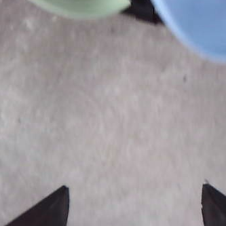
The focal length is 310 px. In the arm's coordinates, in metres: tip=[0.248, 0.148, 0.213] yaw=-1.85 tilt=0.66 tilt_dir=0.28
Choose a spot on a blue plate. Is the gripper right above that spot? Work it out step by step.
Blue plate: at (210, 8)
Where the gripper would land: (207, 184)
Offset right in the image: about 0.019 m
Offset up in the image: about 0.133 m
Image right, in the arm's axes = (cos(yaw), sin(yaw)) = (cos(-1.85), sin(-1.85)) = (-0.276, -0.961)
Image up, in the arm's axes = (-sin(yaw), cos(yaw)) = (0.961, -0.276)
Move = offset right * image right + offset up * image up = 0.019 * (-0.276, -0.961) + 0.133 * (0.961, -0.276) = (0.123, -0.055) m
Goal = tip + move = (0.248, 0.148) + (0.123, -0.055) = (0.371, 0.093) m
Length of the move = sqrt(0.123^2 + (-0.055)^2) = 0.135 m
Lined up (within 0.02 m)? 0.135 >= 0.02, so no
